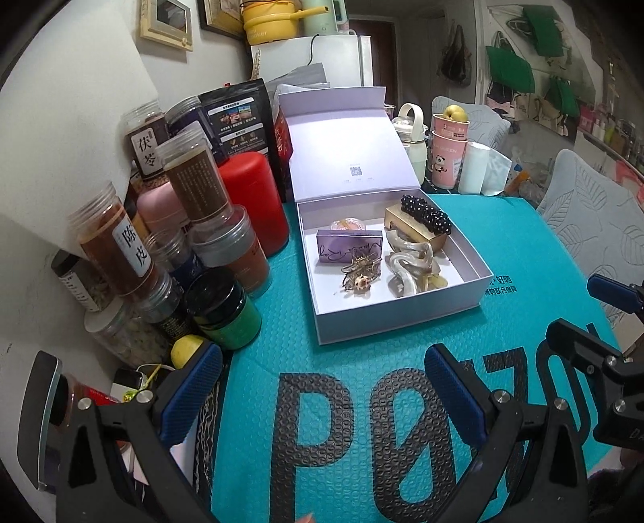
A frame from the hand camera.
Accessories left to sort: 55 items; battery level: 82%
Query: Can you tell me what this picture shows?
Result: A cluttered table with a teal padded cover holds hair accessories in a pale purple box beside a pile of spice jars, with black gripper parts in the foreground.
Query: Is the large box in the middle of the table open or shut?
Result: Open
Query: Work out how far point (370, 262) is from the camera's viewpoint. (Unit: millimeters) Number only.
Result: 332
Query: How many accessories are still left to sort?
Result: There are 55 items left to sort.
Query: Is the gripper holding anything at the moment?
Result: No, nothing
